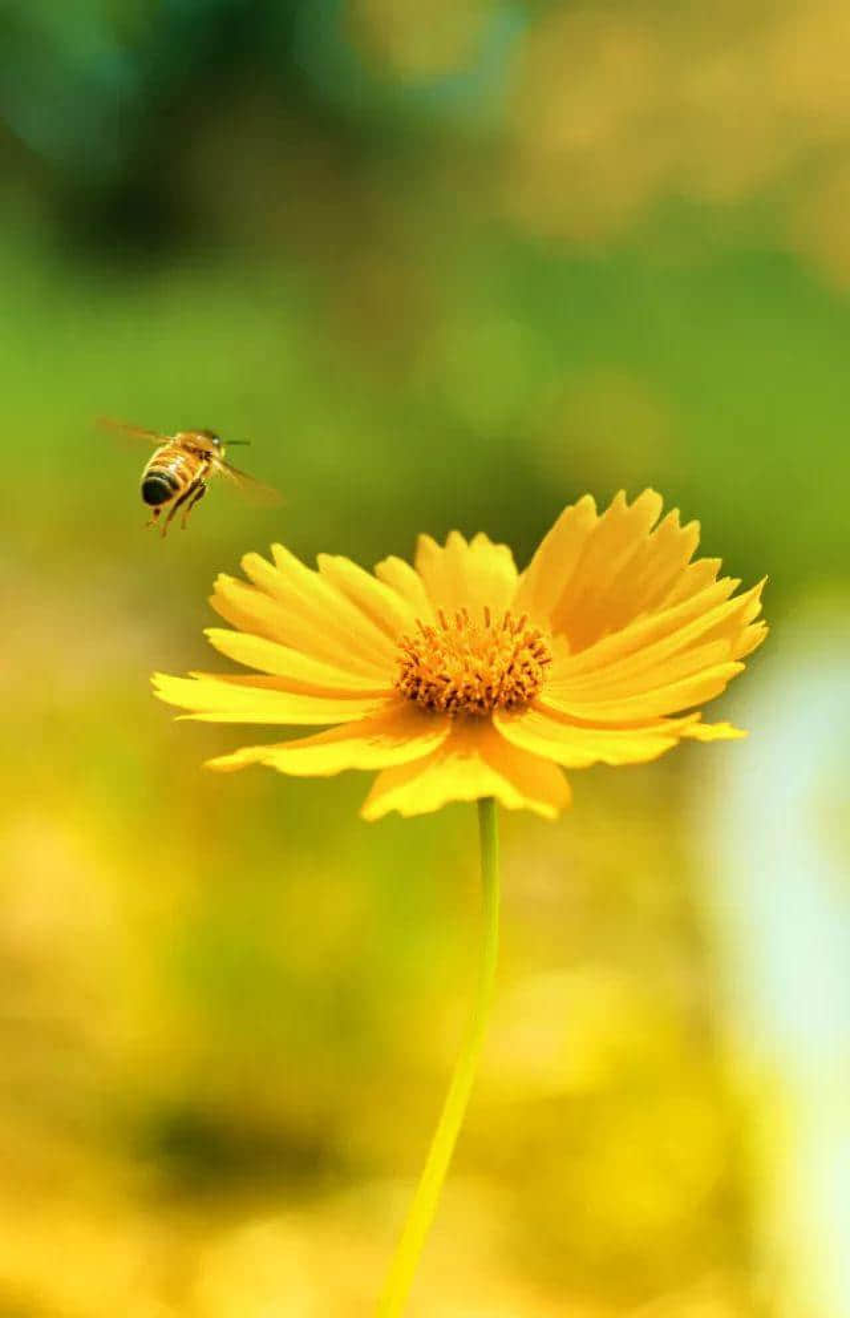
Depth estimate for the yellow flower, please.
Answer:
About 19.8 centimeters
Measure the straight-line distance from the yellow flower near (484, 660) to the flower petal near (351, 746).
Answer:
About 2.0 centimeters
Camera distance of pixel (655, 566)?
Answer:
About 19.0 centimeters
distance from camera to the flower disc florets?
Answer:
About 19.9 centimeters
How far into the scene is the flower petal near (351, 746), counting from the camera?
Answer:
About 18.2 centimeters
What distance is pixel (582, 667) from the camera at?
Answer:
About 19.3 centimeters
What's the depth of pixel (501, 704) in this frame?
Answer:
About 19.5 centimeters
